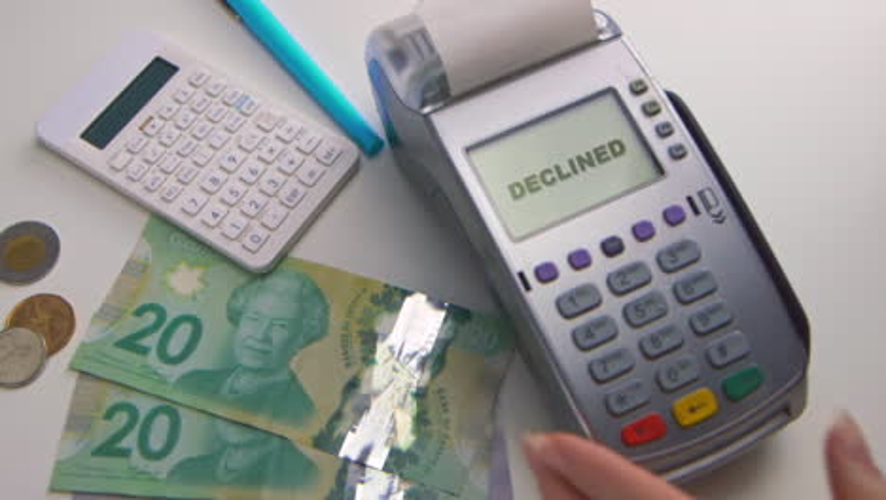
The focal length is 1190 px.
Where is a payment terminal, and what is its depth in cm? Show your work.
Pixel: (606, 243)
Endpoints: (413, 16), (761, 436)
Apparent size = sqrt((761 - 413)^2 + (436 - 16)^2) = 545 px
Real size ≈ 18.3 cm
Depth = focal length * real size / apparent size = 1190 * 18.3 / 545 = 40.0 cm
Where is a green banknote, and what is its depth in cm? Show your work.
Pixel: (303, 355)
Endpoints: (106, 302), (493, 404)
Apparent size = sqrt((493 - 106)^2 + (404 - 302)^2) = 400 px
Real size ≈ 14.7 cm
Depth = focal length * real size / apparent size = 1190 * 14.7 / 400 = 43.7 cm
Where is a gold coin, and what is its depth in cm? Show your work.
Pixel: (46, 319)
Endpoints: (14, 307), (72, 330)
Apparent size = sqrt((72 - 14)^2 + (330 - 307)^2) = 62 px
Real size ≈ 2.4 cm
Depth = focal length * real size / apparent size = 1190 * 2.4 / 62 = 46.1 cm
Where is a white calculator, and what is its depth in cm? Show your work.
Pixel: (201, 150)
Endpoints: (69, 93), (326, 203)
Apparent size = sqrt((326 - 69)^2 + (203 - 93)^2) = 280 px
Real size ≈ 11.1 cm
Depth = focal length * real size / apparent size = 1190 * 11.1 / 280 = 47.2 cm
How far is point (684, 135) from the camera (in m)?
0.41
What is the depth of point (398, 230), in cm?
45.6
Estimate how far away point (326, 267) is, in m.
0.45
